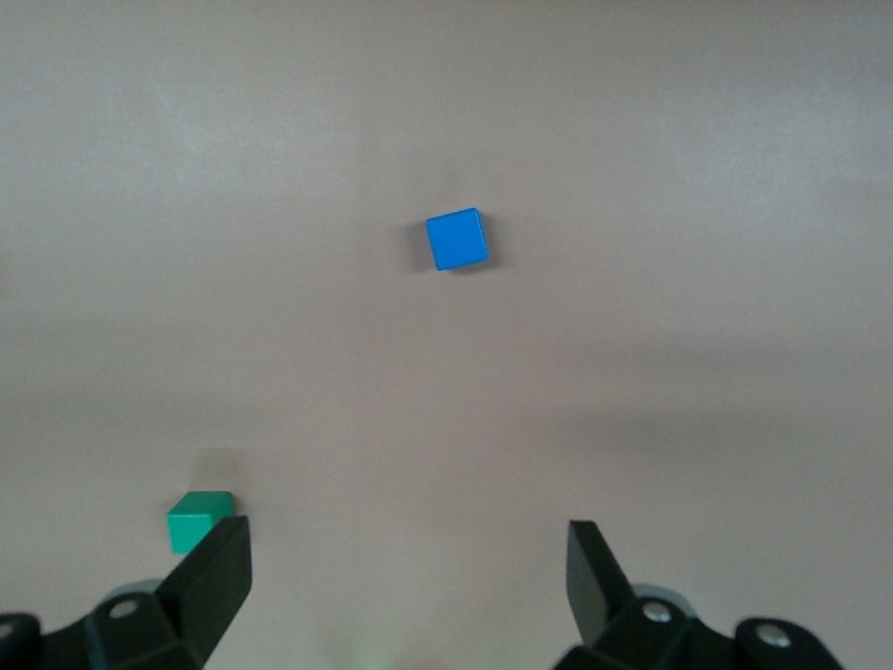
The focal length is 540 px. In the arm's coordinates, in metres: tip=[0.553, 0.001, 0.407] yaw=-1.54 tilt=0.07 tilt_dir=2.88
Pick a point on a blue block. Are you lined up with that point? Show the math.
Blue block: pixel (456, 237)
Where the gripper would land: (444, 320)
Error right in the image: about 0.015 m
Error up in the image: about 0.087 m
Image right, in the arm's axes = (cos(yaw), sin(yaw)) = (cos(-1.54), sin(-1.54)) = (0.031, -1.000)
Image up, in the arm's axes = (-sin(yaw), cos(yaw)) = (1.000, 0.031)
Move = error right * image right + error up * image up = 0.015 * (0.031, -1.000) + 0.087 * (1.000, 0.031) = (0.087, -0.012) m
Target = tip + move = (0.553, 0.001) + (0.087, -0.012) = (0.640, -0.011) m
Length of the move = sqrt(0.087^2 + (-0.012)^2) = 0.088 m
Lined up (within 0.02 m)? 0.088 >= 0.02, so no
